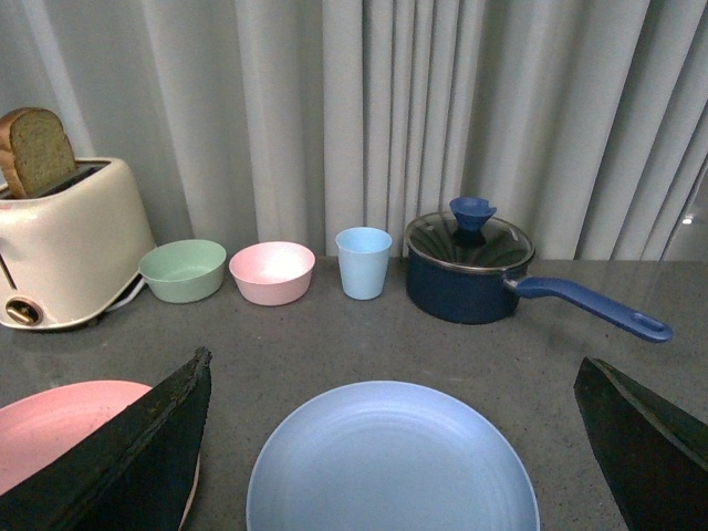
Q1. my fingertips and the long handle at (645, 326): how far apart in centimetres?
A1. 41.5 cm, roughly.

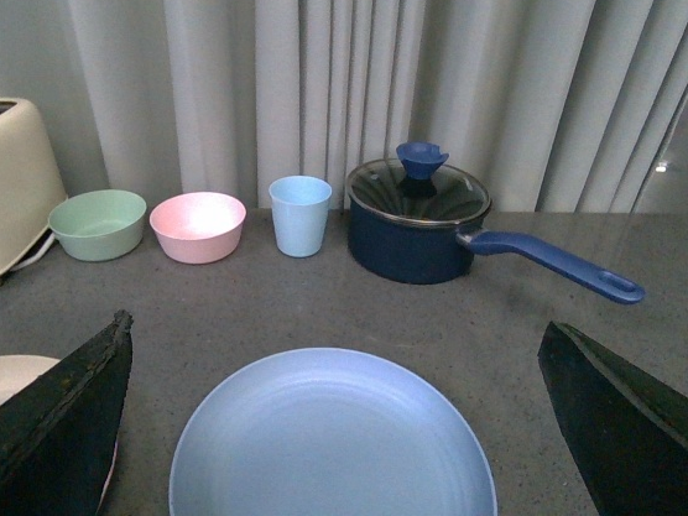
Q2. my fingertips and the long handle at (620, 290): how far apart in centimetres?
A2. 41.4 cm, roughly.

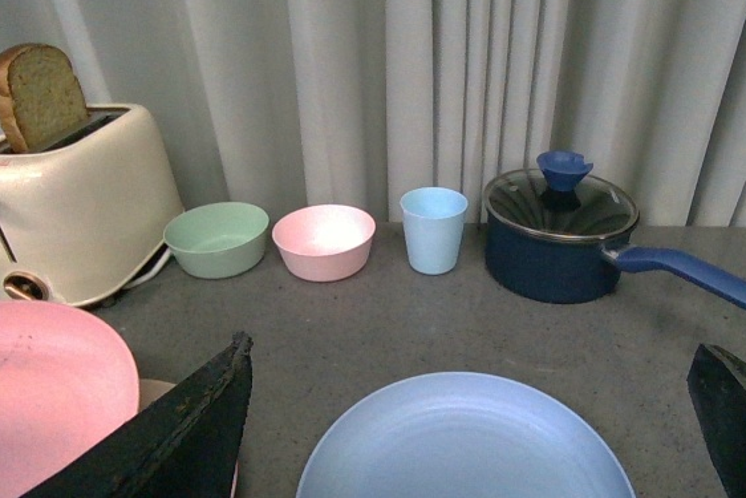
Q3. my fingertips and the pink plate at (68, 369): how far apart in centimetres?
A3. 40.8 cm, roughly.

